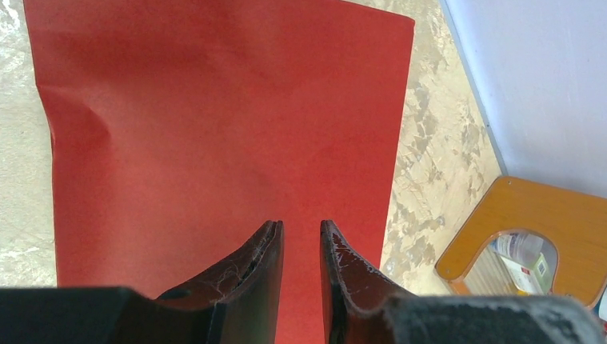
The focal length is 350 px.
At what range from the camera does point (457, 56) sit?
0.42m

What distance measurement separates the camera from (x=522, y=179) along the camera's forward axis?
0.50 m

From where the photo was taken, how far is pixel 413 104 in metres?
0.39

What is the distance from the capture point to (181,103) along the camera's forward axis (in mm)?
208

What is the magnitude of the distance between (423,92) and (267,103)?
0.24 meters

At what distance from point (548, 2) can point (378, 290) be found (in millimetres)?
381

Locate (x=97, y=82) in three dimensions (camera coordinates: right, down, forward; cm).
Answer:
(-10.9, -4.7, 18.6)

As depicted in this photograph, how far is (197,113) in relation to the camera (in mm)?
214

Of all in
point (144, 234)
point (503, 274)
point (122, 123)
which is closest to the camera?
point (122, 123)

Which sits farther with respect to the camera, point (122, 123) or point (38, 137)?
point (38, 137)

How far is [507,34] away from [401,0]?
5.27 inches

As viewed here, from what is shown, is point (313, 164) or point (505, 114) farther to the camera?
point (505, 114)

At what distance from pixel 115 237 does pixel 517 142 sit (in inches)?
20.40

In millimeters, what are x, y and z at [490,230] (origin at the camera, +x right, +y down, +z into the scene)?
(264, 83, 472)

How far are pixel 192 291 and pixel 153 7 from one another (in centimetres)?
17.2

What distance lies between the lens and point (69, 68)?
0.584 ft

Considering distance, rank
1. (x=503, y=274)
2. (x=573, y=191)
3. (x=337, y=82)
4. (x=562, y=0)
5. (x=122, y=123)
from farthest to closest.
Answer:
1. (x=503, y=274)
2. (x=573, y=191)
3. (x=562, y=0)
4. (x=337, y=82)
5. (x=122, y=123)

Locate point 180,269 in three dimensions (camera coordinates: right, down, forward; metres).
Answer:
(-0.082, 0.065, 0.233)

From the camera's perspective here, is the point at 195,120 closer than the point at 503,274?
Yes

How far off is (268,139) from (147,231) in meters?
0.10

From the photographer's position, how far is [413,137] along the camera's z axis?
0.41m

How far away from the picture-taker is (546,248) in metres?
0.46

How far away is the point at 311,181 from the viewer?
0.854 ft
